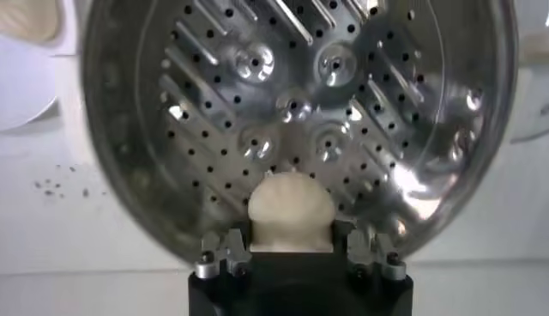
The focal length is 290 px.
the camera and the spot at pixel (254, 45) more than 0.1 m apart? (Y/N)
Y

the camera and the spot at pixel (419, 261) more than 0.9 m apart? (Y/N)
N

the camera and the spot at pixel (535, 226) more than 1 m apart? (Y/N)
N

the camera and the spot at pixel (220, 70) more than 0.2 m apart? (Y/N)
Y

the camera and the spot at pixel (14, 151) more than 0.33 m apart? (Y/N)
Y

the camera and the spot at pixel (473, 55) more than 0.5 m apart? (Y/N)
N

